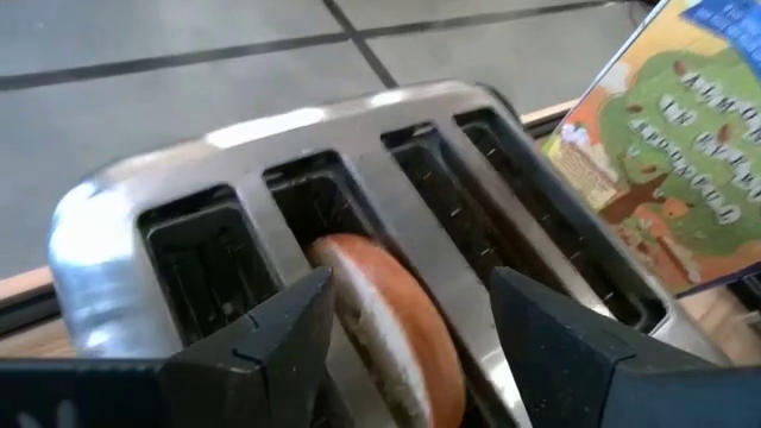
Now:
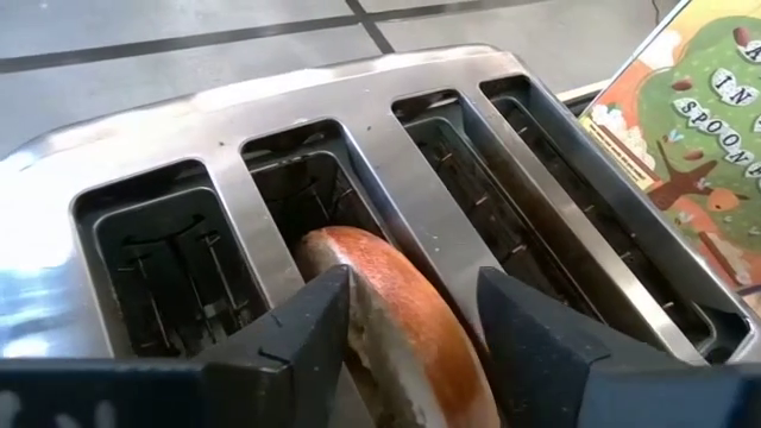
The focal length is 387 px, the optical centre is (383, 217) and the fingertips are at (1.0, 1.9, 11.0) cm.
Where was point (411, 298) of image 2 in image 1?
[399, 292]
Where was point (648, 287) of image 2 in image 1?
[591, 282]
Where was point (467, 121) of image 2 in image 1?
[443, 148]
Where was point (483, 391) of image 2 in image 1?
[455, 369]
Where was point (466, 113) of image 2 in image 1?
[443, 141]
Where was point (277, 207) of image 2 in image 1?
[287, 218]
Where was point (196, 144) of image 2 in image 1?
[226, 172]
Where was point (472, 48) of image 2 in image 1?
[448, 83]
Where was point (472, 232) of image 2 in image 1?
[446, 238]
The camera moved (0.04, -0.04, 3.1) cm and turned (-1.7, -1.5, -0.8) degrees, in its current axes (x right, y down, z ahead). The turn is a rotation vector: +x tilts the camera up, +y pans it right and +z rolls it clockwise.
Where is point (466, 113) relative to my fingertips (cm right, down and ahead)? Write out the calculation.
Same point in image 1: (443, 141)
Lens distortion: small
Without the rotation = (443, 141) rotated by (1.7, 1.5, 0.8) degrees = (455, 130)
Parallax in y = 130 - 113 = 17 px
Pixels from centre = 130 - 217 = -87 px
Depth = (focal length * move down - pixels from centre * move ahead) / parallax = (387 * (-0.04) - (-87) * 3.1) / 17 = (-15.48 - (-269.7)) / 17 = 254.22 / 17 = 15.0 cm
Right of the camera = (x - centre x) * depth / focal length = (466 - 383) * 15.0 / 387 = 3.2 cm
Down from the camera = (y - centre y) * depth / focal length = (113 - 217) * 15.0 / 387 = -4.0 cm
From the fingertips = (right, down, depth) - fingertips = (3.2, -4.0, 15.0) - (1.0, 1.9, 11.0) = (2.2, -5.9, 4.0) cm
Between the fingers? no
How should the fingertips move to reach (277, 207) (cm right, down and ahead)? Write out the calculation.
Same point in image 1: (287, 218)
Lens distortion: small
Without the rotation = (287, 218) rotated by (1.7, 1.5, 0.8) degrees = (298, 205)
Parallax in x = 298 - 277 = 21 px
Pixels from centre = 298 - 383 = -85 px
Depth = (focal length * move right - pixels from centre * move ahead) / parallax = (387 * 0.04 - (-85) * 3.1) / 21 = (15.48 - (-263.5)) / 21 = 278.98 / 21 = 13.3 cm
Right of the camera = (x - centre x) * depth / focal length = (277 - 383) * 13.3 / 387 = -3.6 cm
Down from the camera = (y - centre y) * depth / focal length = (207 - 217) * 13.3 / 387 = -0.3 cm
From the fingertips = (right, down, depth) - fingertips = (-3.6, -0.3, 13.3) - (1.0, 1.9, 11.0) = (-4.6, -2.2, 2.3) cm
Between the fingers? no
